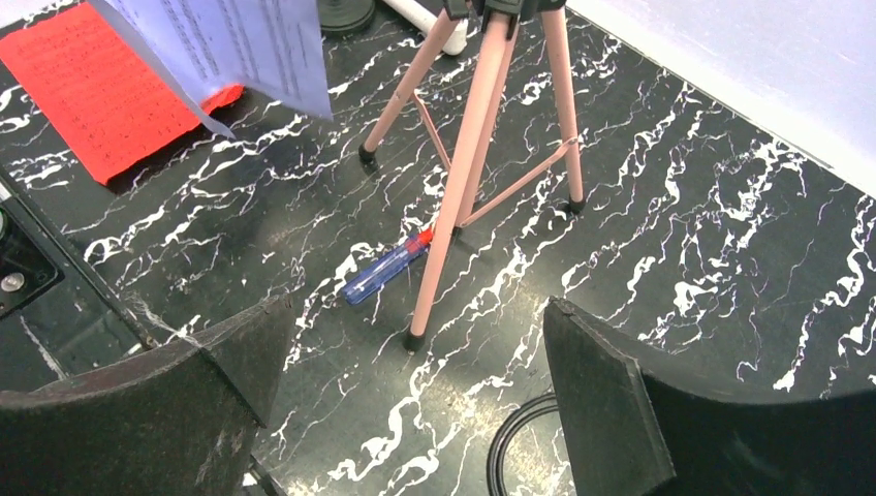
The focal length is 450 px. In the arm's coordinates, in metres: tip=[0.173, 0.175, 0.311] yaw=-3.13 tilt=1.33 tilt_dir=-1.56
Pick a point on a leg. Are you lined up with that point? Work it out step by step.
Leg: pixel (491, 56)
Where the gripper would land if lowered straight down: (414, 413)
Gap right in the picture ≈ 0.039 m
Gap up in the picture ≈ 0.154 m
Picture right, in the arm's axes = (cos(yaw), sin(yaw)) = (cos(-3.13), sin(-3.13)) = (-1.000, -0.012)
Picture up, in the arm's axes = (-sin(yaw), cos(yaw)) = (0.012, -1.000)
Move = gap right × picture right + gap up × picture up = 0.039 × (-1.000, -0.012) + 0.154 × (0.012, -1.000) = (-0.037, -0.154) m
New position = tip + move = (0.173, 0.175) + (-0.037, -0.154) = (0.136, 0.021) m
Distance to move = √((-0.037)² + (-0.154)²) = 0.158 m
Lined up (within 0.02 m)? 0.158 ≥ 0.02, so no
